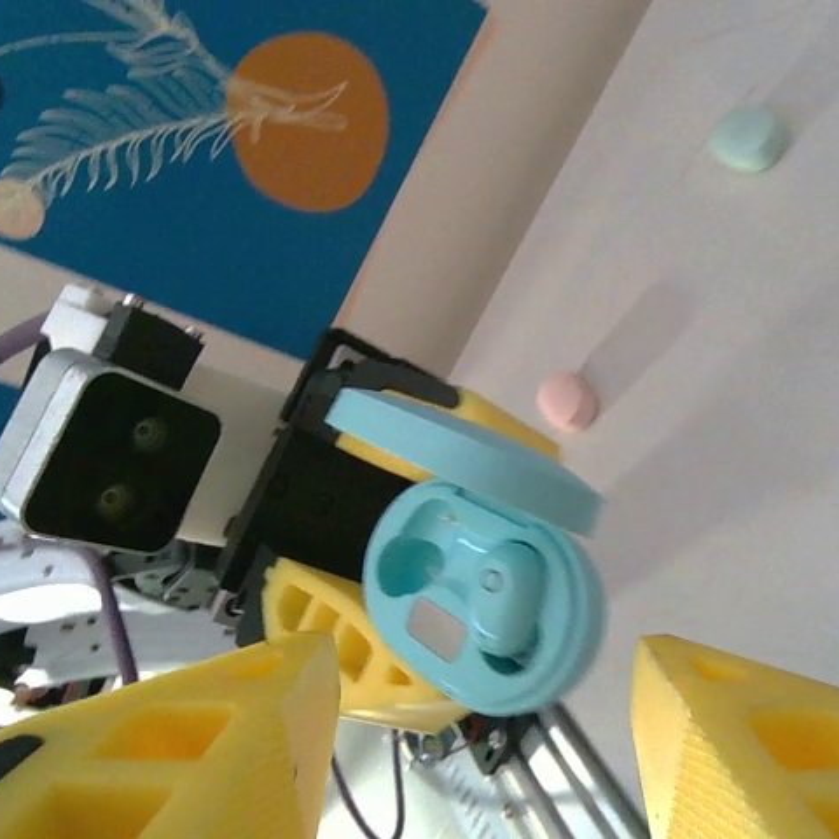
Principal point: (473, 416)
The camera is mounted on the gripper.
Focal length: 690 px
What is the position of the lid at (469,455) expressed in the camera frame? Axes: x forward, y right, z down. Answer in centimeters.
[11.0, -0.1, 0.6]
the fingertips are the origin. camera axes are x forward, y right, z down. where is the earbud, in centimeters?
[3.6, 0.6, -0.5]
